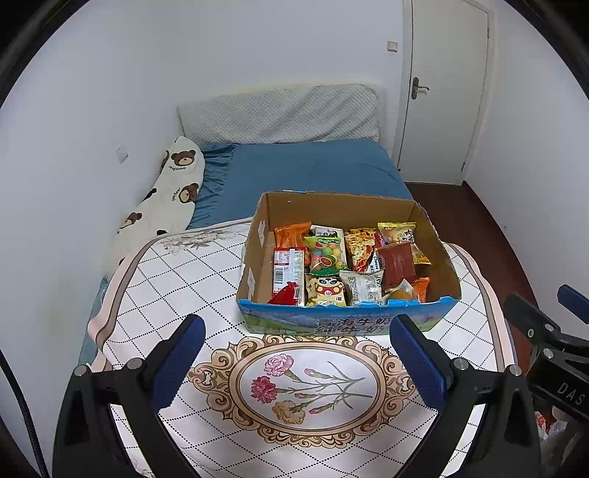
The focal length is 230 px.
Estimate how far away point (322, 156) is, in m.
1.326
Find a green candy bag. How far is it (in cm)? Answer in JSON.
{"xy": [325, 254], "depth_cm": 39.1}
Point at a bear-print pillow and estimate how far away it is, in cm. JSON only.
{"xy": [165, 199], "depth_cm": 105.3}
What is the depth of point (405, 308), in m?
0.271
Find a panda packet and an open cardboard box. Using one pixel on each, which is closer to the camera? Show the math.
Panda packet: pixel (325, 292), depth ≈ 35.4 cm
Open cardboard box: pixel (342, 205), depth ≈ 44.7 cm
Compare the depths: 35.4 < 44.7
Answer: panda packet
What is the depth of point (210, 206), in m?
1.106
